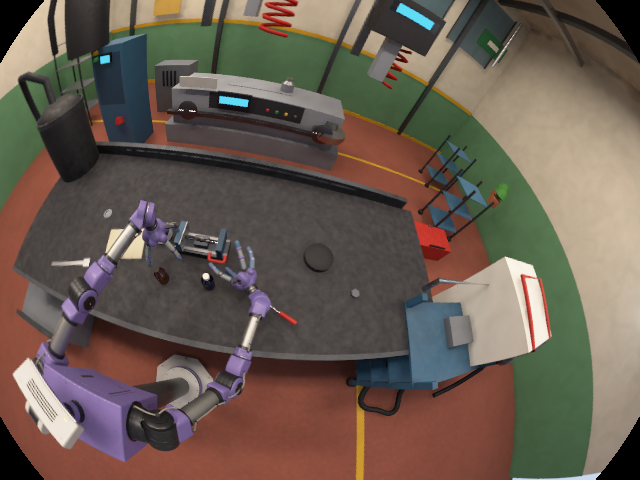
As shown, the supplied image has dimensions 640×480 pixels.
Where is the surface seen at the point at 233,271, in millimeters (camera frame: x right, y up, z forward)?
(-463, -169, 1110)

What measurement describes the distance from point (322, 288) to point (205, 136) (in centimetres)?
272.9

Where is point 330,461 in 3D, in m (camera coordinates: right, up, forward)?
(0.096, -2.017, 1.277)

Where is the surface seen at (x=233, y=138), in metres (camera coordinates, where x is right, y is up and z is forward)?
(-1.195, 1.402, 2.661)

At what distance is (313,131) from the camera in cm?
253.0

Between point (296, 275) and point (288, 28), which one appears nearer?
point (296, 275)

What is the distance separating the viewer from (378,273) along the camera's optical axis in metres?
1.414

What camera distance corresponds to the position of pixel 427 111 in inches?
175.03

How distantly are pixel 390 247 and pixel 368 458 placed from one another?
2091 mm

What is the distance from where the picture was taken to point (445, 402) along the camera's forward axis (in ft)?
6.124

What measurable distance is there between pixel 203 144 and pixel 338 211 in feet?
7.999

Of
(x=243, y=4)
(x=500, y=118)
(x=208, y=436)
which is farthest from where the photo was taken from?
(x=500, y=118)

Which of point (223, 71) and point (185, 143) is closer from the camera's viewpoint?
point (185, 143)

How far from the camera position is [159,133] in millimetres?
2563

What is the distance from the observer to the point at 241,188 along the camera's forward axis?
140.9 centimetres

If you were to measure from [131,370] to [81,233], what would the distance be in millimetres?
1218

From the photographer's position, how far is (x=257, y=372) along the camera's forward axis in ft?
5.211

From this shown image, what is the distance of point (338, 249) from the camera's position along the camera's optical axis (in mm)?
1409

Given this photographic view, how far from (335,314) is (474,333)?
113.7 cm

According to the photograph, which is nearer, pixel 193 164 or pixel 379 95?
pixel 193 164

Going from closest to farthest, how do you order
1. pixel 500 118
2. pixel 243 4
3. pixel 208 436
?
pixel 208 436 → pixel 243 4 → pixel 500 118

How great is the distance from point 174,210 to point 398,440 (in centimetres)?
288.1

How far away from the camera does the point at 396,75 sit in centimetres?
375.8
